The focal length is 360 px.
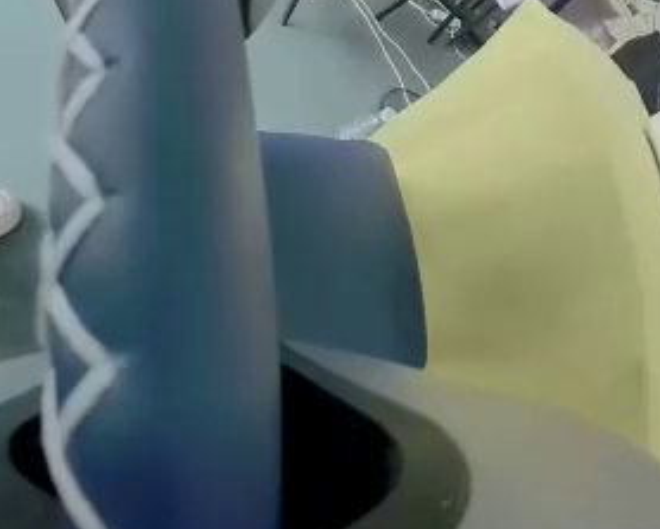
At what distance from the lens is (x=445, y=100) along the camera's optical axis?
0.613m

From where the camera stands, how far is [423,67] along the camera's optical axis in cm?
154.8

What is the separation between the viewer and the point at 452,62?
1690 mm

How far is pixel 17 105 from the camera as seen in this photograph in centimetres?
64.9

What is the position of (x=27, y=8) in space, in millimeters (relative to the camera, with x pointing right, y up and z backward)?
(-934, 788, -659)

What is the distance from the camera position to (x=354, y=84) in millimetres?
1305

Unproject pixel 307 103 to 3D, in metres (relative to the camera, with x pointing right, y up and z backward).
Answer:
(-0.058, 0.555, -1.171)

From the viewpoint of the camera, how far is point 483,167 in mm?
528

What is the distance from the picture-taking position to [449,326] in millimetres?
627

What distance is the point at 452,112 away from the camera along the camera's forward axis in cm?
59.9

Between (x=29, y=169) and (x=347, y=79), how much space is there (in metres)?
1.162

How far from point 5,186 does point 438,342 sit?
3.324ft

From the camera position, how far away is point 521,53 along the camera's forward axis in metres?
0.480

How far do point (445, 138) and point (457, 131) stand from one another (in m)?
0.026

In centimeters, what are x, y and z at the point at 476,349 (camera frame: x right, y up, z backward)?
(22.3, -13.3, -57.7)
